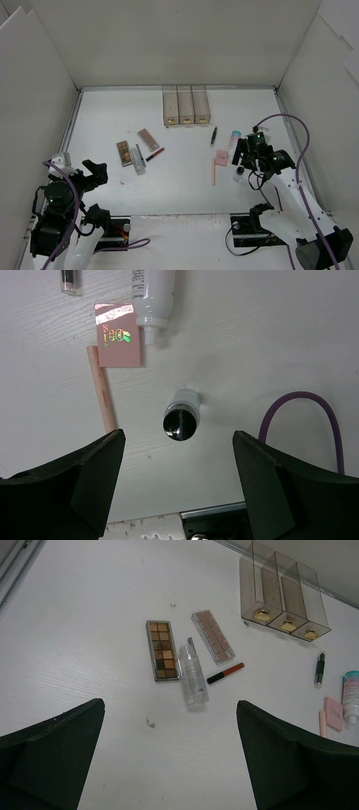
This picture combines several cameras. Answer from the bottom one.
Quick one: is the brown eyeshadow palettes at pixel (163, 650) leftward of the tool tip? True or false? true
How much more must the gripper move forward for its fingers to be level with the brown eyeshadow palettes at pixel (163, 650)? approximately 240 mm
